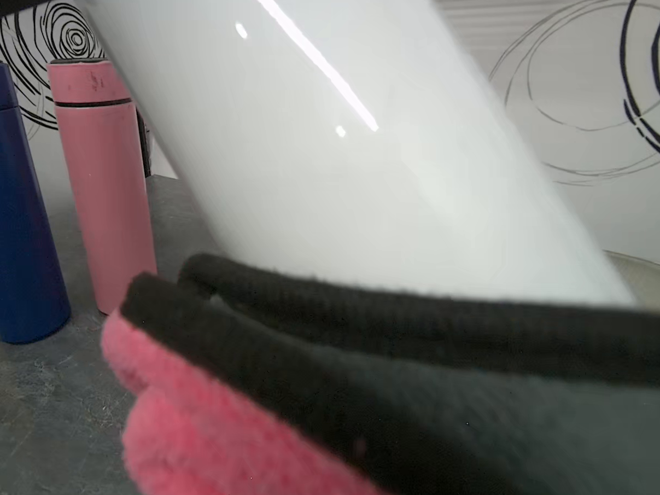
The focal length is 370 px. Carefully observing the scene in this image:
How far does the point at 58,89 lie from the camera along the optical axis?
0.782ft

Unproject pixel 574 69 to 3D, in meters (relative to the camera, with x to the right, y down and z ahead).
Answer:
(0.269, -0.192, 0.479)

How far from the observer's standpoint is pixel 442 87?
66mm

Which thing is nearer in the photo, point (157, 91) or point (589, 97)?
point (157, 91)

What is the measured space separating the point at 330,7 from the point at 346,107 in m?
0.017

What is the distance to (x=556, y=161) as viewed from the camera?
51.8cm

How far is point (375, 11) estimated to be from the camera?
64 millimetres

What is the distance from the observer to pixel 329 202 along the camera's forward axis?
0.061 m

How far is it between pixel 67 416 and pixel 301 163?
11.43 inches

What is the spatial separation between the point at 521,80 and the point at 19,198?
558mm

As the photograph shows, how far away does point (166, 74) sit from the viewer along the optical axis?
2.51 inches

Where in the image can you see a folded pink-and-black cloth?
[247,436]

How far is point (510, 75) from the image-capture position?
499 millimetres

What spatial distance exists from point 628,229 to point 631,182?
0.053 metres

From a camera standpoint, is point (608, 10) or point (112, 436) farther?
point (608, 10)

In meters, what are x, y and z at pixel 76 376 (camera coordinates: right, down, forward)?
(-0.208, 0.100, 0.270)

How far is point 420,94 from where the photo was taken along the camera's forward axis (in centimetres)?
6.4

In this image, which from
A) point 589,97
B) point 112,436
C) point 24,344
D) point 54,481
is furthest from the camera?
point 589,97
